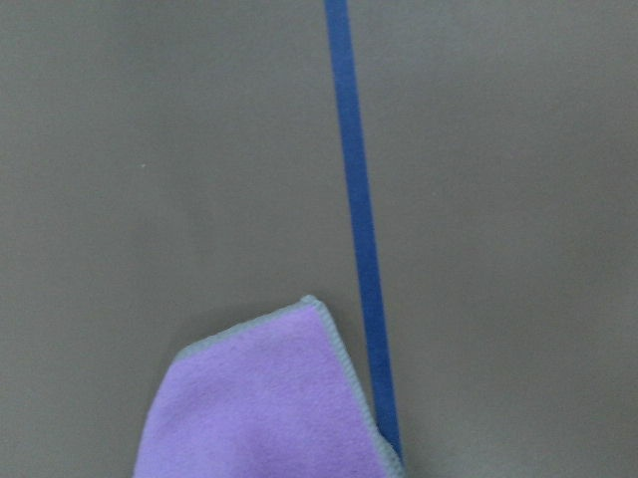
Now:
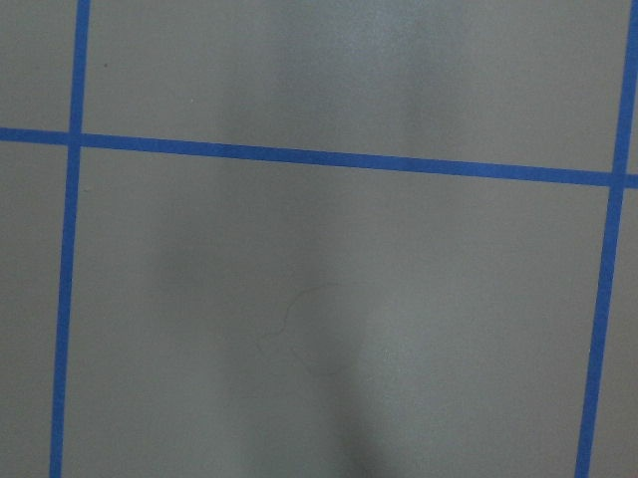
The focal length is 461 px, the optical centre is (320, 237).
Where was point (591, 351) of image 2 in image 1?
out of view
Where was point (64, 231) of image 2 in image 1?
[335, 63]
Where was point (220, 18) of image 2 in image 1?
out of view
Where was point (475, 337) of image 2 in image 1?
out of view
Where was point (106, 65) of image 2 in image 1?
out of view
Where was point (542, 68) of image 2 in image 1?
out of view
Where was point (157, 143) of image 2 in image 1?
out of view
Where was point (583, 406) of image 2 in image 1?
out of view
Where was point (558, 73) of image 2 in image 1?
out of view
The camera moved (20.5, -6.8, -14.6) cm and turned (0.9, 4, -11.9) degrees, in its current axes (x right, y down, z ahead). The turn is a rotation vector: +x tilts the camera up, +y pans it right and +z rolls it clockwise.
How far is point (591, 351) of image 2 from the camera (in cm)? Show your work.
Match in image 1: out of view, so can't triangulate
Depth by eye ~ 33.4 cm
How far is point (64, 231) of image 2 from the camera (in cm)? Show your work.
Match in image 1: (335, 63)
Lens distortion: small
Corrected for the turn = (335, 63) rotated by (-0.9, -4, 11.9) degrees = (338, 75)
Parallax in x = 338 - 64 = 274 px
Pixels from centre = 338 - 320 = 18 px
Depth = (focal length * move right - pixels from centre * move ahead) / parallax = (461 * 20.5 - 18 * (-14.6)) / 274 = (9450.5 - (-262.8)) / 274 = 9713.3 / 274 = 35.4 cm
